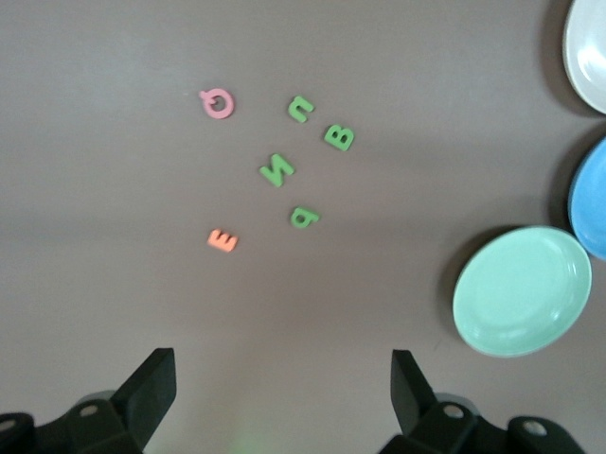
direct distance the surface at (x=62, y=24)–the surface at (x=104, y=50) (m) = 0.045
the surface at (x=374, y=270) to the surface at (x=62, y=24) depth separation (m) = 0.120
camera range to the surface at (x=104, y=50) (m) = 0.397
